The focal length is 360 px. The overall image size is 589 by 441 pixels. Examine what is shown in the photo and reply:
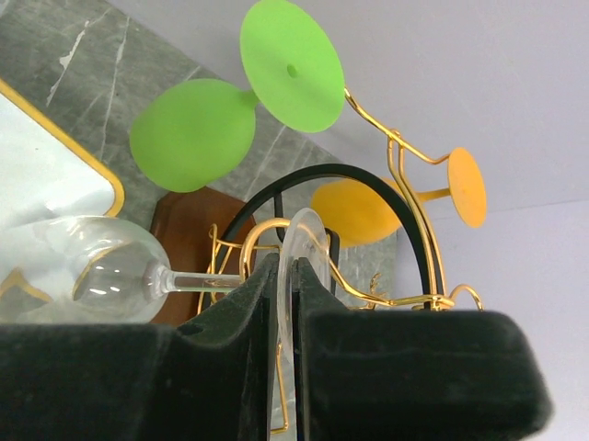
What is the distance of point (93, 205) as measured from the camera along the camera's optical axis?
0.243 metres

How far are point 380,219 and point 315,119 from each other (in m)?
0.190

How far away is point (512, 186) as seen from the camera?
1.931ft

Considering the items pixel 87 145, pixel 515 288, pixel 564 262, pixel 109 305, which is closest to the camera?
pixel 109 305

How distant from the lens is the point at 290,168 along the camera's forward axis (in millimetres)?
547

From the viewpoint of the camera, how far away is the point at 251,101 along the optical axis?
248mm

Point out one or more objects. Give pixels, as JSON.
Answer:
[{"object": "orange glass", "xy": [359, 211]}, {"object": "green glass", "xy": [191, 133]}, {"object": "clear wine glass", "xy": [102, 277]}, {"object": "wine glass rack", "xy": [405, 184]}]

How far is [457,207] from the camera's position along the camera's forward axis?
12.26 inches

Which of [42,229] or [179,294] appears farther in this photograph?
[179,294]

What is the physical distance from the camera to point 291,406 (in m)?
0.486

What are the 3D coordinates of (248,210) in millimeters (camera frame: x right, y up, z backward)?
(-57, 8, -388)

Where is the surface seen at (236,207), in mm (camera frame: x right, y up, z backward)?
(-82, 14, -457)

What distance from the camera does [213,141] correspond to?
0.838ft

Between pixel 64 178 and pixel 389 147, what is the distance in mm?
225

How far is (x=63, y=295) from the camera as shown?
204 millimetres

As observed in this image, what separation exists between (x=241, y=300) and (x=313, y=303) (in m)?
0.018

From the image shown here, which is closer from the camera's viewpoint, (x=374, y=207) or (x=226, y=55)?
(x=374, y=207)

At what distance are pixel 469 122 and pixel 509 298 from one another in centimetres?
30.3
